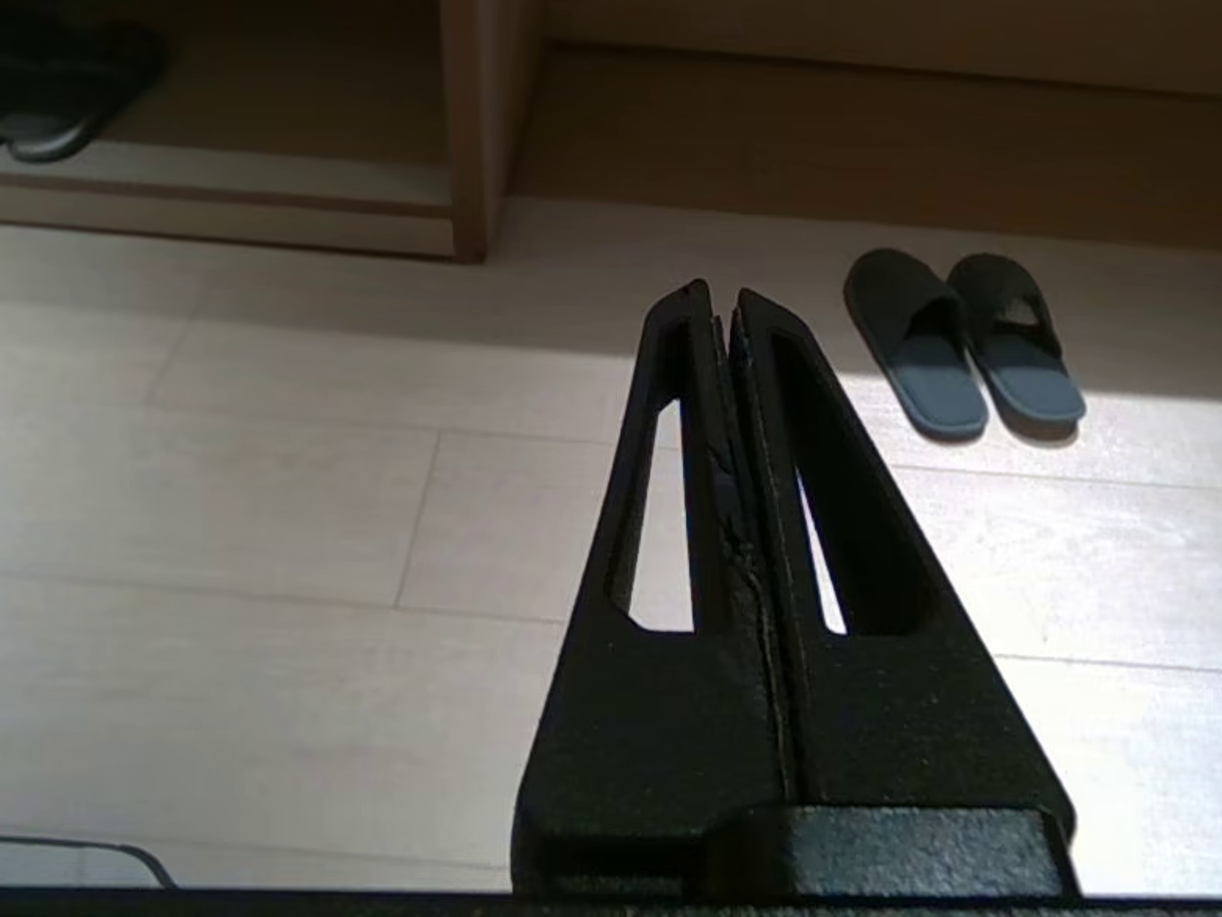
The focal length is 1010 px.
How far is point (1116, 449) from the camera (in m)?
1.002
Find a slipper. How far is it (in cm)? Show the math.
Position in the image: (901, 300)
Opposite edges: (883, 367), (963, 321)
Apparent span = √((963 - 883)² + (367 - 321)²) = 92 px
Physical span ≈ 10.2 cm
Distance = focal length · physical span / apparent span = 1010 · 10.2 / 92 = 112.0 cm
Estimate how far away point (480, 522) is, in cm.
89.6
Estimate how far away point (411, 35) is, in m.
1.346
